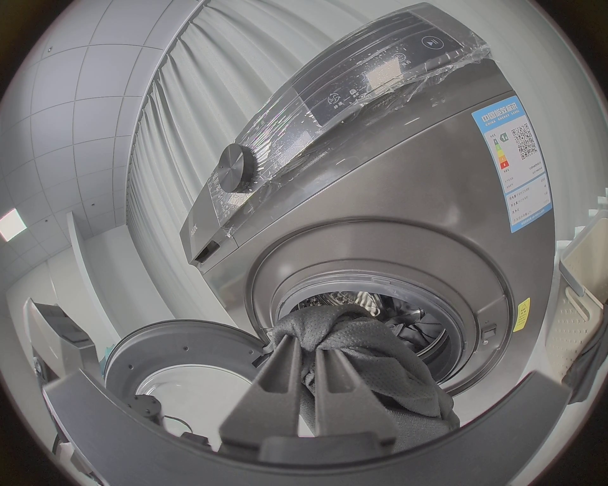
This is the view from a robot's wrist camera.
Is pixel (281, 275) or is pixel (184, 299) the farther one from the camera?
Pixel (184, 299) is farther.
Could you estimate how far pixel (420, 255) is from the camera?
I'd estimate 14.3 centimetres.
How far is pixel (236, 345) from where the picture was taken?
Looks like 28.0 centimetres.
